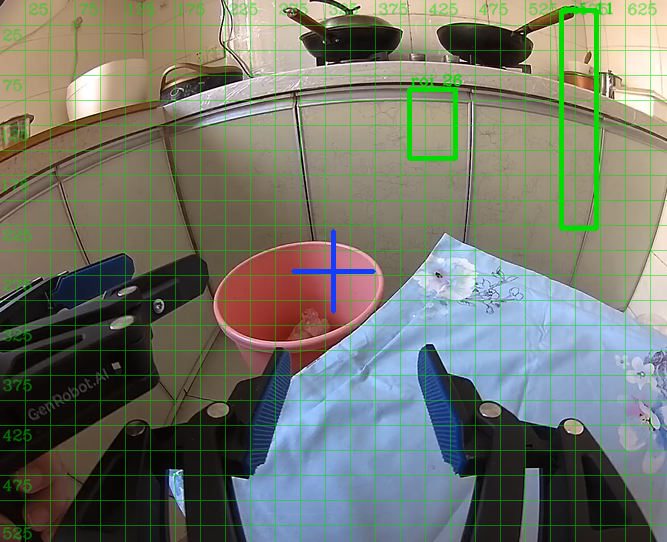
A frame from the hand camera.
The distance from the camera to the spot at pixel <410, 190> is 0.672m.
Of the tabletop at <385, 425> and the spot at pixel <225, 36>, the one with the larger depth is the spot at pixel <225, 36>.
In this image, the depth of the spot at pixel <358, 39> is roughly 0.653m.
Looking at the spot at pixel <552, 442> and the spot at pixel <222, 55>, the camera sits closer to the spot at pixel <552, 442>.
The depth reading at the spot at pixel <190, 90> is 0.677m.
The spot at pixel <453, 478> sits 0.166m from the camera.
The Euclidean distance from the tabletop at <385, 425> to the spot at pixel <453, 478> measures 0.072m.
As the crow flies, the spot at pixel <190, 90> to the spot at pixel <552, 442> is 0.970m.
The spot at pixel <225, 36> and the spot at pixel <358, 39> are 0.707m apart.
